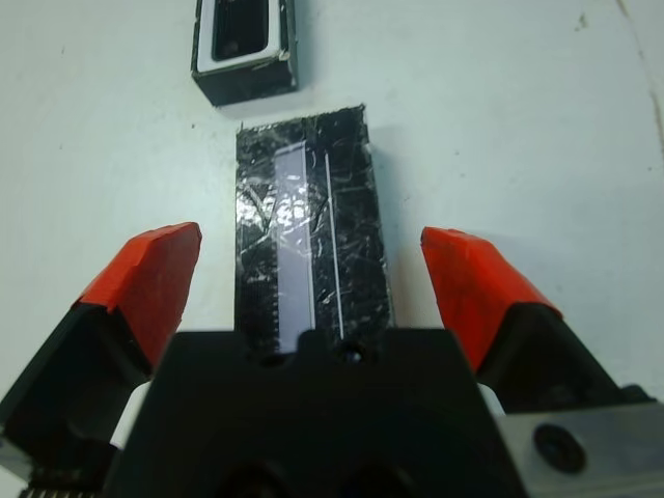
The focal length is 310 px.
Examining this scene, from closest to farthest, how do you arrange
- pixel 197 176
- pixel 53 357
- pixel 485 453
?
pixel 485 453 < pixel 53 357 < pixel 197 176

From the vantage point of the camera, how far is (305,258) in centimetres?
11.1

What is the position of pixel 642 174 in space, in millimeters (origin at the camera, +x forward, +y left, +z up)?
(118, -129, 34)

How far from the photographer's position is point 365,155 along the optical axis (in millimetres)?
116

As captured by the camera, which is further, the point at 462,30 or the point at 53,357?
the point at 462,30

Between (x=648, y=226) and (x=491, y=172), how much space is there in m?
0.06

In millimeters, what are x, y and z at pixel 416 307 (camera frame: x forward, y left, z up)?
(122, -41, -18)

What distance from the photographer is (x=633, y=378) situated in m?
0.10

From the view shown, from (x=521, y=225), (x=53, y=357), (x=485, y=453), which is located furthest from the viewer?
(x=521, y=225)

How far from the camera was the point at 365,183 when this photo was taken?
114 millimetres

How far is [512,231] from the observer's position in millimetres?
122

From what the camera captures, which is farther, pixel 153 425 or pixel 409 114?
pixel 409 114

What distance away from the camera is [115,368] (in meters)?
0.08

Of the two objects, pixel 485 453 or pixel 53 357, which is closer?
pixel 485 453

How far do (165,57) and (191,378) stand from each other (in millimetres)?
206

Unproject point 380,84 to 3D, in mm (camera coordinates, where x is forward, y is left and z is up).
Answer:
(151, -33, 86)

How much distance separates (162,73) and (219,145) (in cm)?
6.8

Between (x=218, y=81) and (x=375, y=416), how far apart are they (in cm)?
16.5

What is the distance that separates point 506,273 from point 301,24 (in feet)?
0.56

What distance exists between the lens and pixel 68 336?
0.215 feet

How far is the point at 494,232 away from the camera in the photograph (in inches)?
4.84

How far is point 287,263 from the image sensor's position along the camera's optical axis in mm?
111
